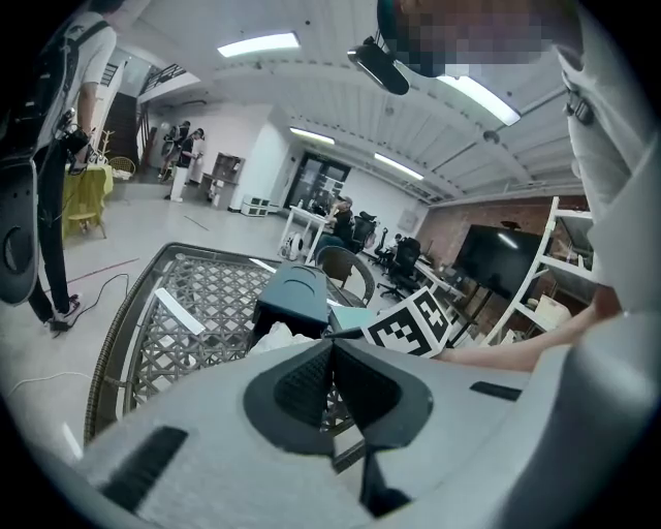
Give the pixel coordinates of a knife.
This image doesn't seem to have a knife in it.
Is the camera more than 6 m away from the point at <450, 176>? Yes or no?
no
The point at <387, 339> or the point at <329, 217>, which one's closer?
The point at <387, 339> is closer.
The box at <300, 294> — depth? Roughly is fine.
Roughly 0.4 m.
